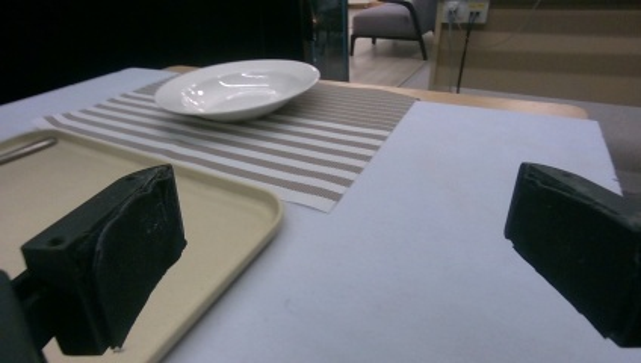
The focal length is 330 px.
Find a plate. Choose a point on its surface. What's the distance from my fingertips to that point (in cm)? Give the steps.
Where the fingertips would meet: pixel (346, 200), depth ≈ 11.2 cm
Plate: pixel (235, 91), depth ≈ 48.4 cm
Ahead = object depth - fingertip depth = 48.4 - 11.2 = 37.2 cm
Right of the fingertips ≈ -13.4 cm
Down from the fingertips ≈ -13.9 cm
Total distance = sqrt(ahead^2 + right^2 + down^2) = sqrt(37.2^2 + (-13.4)^2 + (-13.9)^2) = 41.9 cm
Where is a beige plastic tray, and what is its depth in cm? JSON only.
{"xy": [232, 212], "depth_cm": 25.6}
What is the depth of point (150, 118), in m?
0.440
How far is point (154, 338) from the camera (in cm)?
17.3
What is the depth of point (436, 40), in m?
1.408
